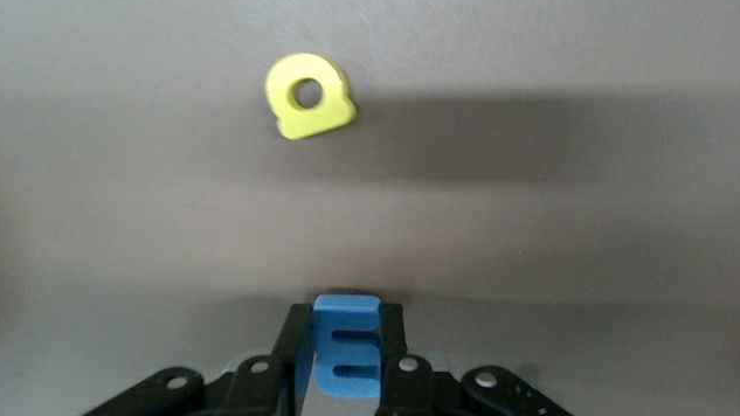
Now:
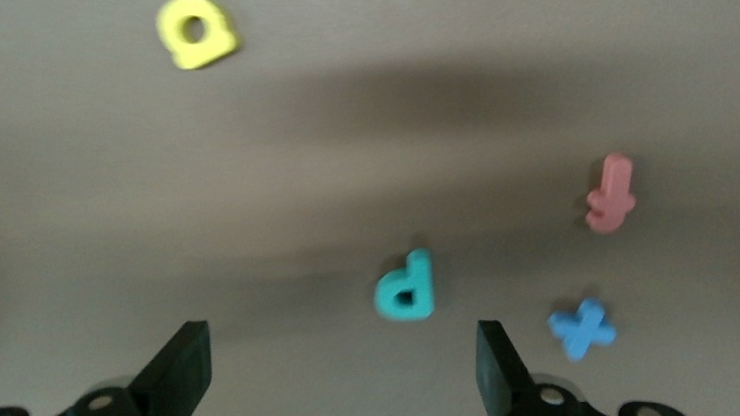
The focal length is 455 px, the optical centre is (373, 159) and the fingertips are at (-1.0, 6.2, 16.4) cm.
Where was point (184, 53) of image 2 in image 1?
[293, 120]
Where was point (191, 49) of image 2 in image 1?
[302, 116]
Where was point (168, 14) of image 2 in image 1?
[280, 74]
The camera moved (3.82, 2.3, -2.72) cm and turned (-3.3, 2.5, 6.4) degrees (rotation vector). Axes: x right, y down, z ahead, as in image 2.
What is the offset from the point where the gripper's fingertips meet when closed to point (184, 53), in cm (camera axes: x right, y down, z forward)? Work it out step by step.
Same point in image 1: (293, 120)
Lens distortion: small
Corrected for the turn = (293, 120) rotated by (3.3, -2.5, -6.4) degrees = (266, 103)
Shift in x = 266 − 184 = 82 px
Pixels from centre = 266 − 373 = -107 px
Depth = (focal length × move right − pixels from centre × move ahead) / shift = (455 × 3.82 − (-107) × (-2.72)) / 82 = (1738.1 − 291.04) / 82 = 1447.06 / 82 = 17.6 cm
Right of the camera = (x − centre x) × depth / focal length = (184 − 373) × 17.6 / 455 = -7.3 cm
Down from the camera = (y − centre y) × depth / focal length = (53 − 159) × 17.6 / 455 = -4.1 cm
Offset = (right, down, depth) − fingertips = (-7.3, -4.1, 17.6) − (-1.0, 6.2, 16.4) = (-6.3, -10.3, 1.2) cm
Between the fingers? no
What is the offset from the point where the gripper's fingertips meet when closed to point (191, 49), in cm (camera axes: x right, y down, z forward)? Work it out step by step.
Same point in image 1: (302, 116)
Lens distortion: small
Corrected for the turn = (302, 116) rotated by (3.3, -2.5, -6.4) degrees = (275, 98)
Shift in x = 275 − 191 = 84 px
Pixels from centre = 275 − 373 = -98 px
Depth = (focal length × move right − pixels from centre × move ahead) / shift = (455 × 3.82 − (-98) × (-2.72)) / 84 = (1738.1 − 266.56) / 84 = 1471.54 / 84 = 17.5 cm
Right of the camera = (x − centre x) × depth / focal length = (191 − 373) × 17.5 / 455 = -7.0 cm
Down from the camera = (y − centre y) × depth / focal length = (49 − 159) × 17.5 / 455 = -4.2 cm
Offset = (right, down, depth) − fingertips = (-7.0, -4.2, 17.5) − (-1.0, 6.2, 16.4) = (-6.0, -10.4, 1.1) cm
Between the fingers? no
